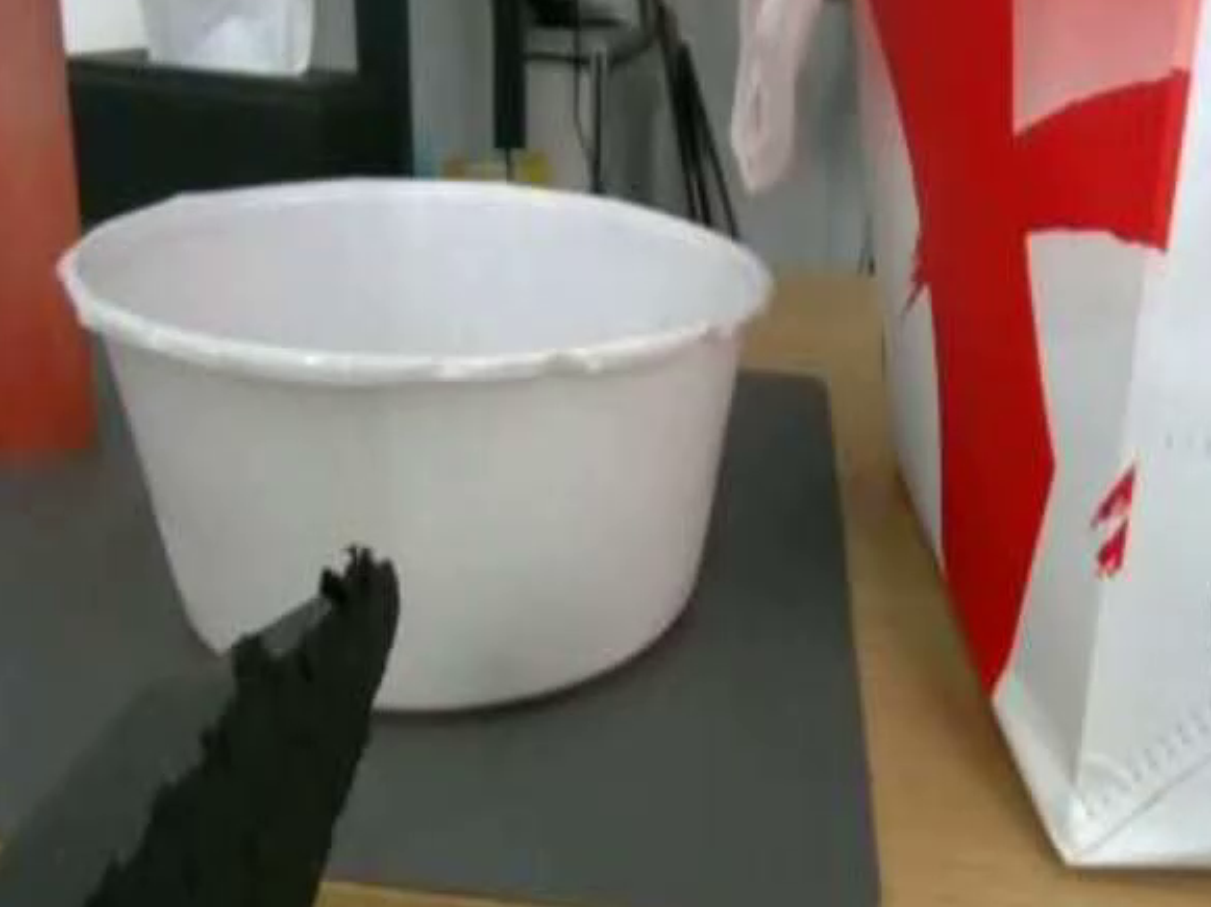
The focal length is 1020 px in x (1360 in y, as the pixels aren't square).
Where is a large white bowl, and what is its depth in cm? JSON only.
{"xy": [463, 382], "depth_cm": 26.1}
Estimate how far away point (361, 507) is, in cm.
27.8
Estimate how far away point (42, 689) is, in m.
0.319
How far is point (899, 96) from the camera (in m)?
0.328
